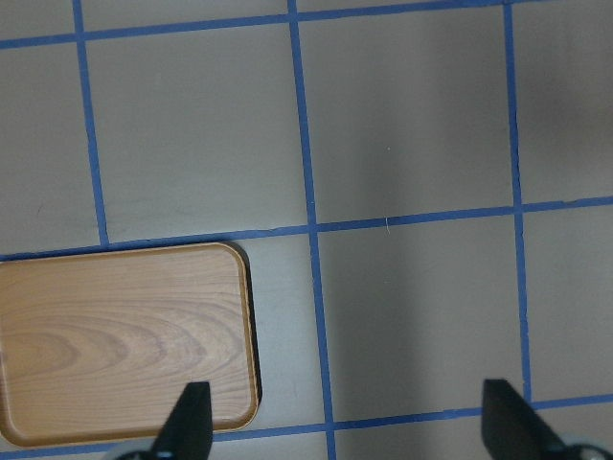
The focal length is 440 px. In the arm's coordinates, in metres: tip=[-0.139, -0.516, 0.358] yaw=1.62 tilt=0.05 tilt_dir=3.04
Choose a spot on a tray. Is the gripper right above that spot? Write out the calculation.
Tray: at (107, 333)
Where the gripper would land: (317, 263)
Gap right in the image ≈ -0.247 m
Gap up in the image ≈ -0.079 m
Image right, in the arm's axes = (cos(yaw), sin(yaw)) = (cos(1.62), sin(1.62)) = (-0.049, 0.999)
Image up, in the arm's axes = (-sin(yaw), cos(yaw)) = (-0.999, -0.049)
Move = gap right × image right + gap up × image up = -0.247 × (-0.049, 0.999) + (-0.079) × (-0.999, -0.049) = (0.091, -0.243) m
New position = tip + move = (-0.139, -0.516) + (0.091, -0.243) = (-0.048, -0.759) m
Distance to move = √(0.091² + (-0.243)²) = 0.259 m
Lined up (within 0.02 m)? 0.259 ≥ 0.02, so no
